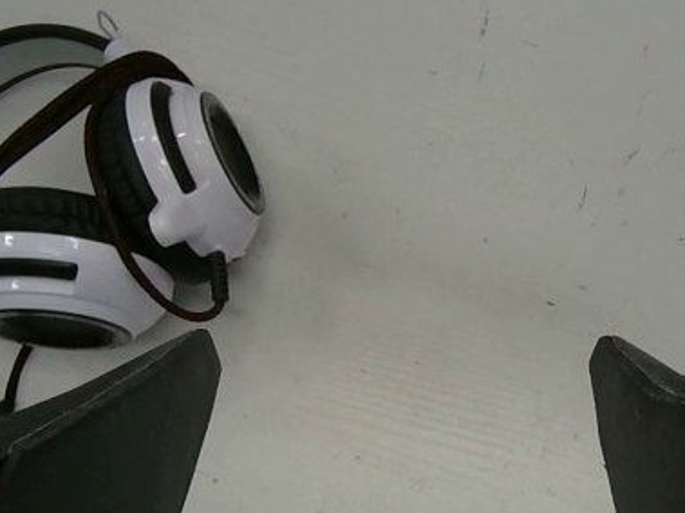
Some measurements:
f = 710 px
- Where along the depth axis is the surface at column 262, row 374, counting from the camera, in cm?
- 38.4 cm
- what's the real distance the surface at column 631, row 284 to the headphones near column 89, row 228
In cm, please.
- 28.3 cm
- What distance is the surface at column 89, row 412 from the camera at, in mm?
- 101 mm
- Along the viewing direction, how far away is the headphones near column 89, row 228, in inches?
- 12.5 in
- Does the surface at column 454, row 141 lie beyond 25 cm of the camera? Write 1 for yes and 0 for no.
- 1
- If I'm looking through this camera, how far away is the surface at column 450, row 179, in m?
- 0.417 m
